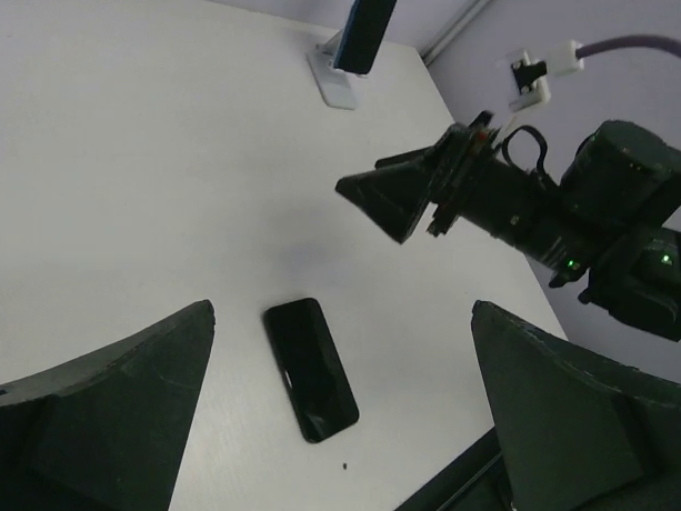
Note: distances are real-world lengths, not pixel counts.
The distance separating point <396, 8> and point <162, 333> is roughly 83.6 cm.
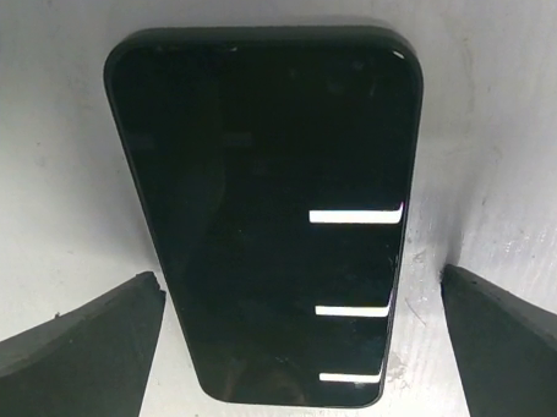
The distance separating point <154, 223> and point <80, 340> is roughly 4.5 cm.
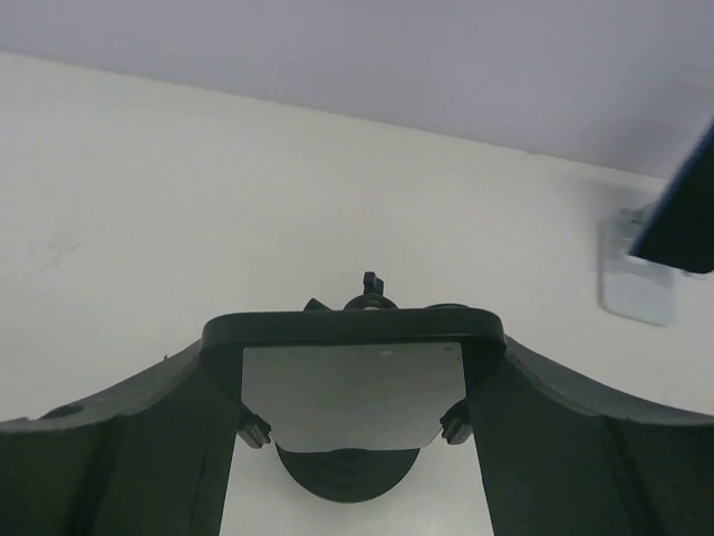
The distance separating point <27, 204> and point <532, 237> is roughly 48.3 cm.
